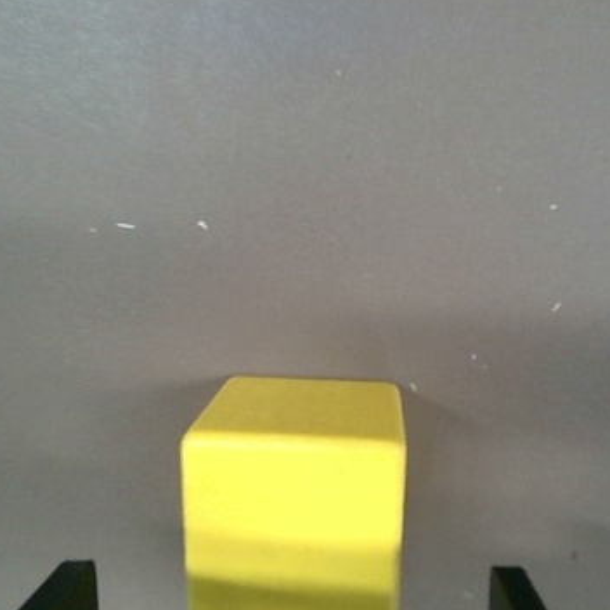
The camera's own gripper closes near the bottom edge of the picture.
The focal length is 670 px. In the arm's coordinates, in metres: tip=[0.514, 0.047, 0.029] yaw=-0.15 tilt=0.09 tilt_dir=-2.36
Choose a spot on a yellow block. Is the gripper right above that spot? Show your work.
Yellow block: pixel (292, 461)
Where the gripper would land: (299, 583)
Error right in the image ≈ 0.000 m
Error up in the image ≈ 0.035 m
Image right, in the arm's axes = (cos(yaw), sin(yaw)) = (cos(-0.15), sin(-0.15)) = (0.989, -0.149)
Image up, in the arm's axes = (-sin(yaw), cos(yaw)) = (0.149, 0.989)
Move = error right × image right + error up × image up = 0.000 × (0.989, -0.149) + 0.035 × (0.149, 0.989) = (0.005, 0.035) m
Goal = tip + move = (0.514, 0.047) + (0.005, 0.035) = (0.519, 0.082) m
Distance to move = √(0.005² + 0.035²) = 0.035 m
Lined up (within 0.02 m)? 0.035 ≥ 0.02, so no
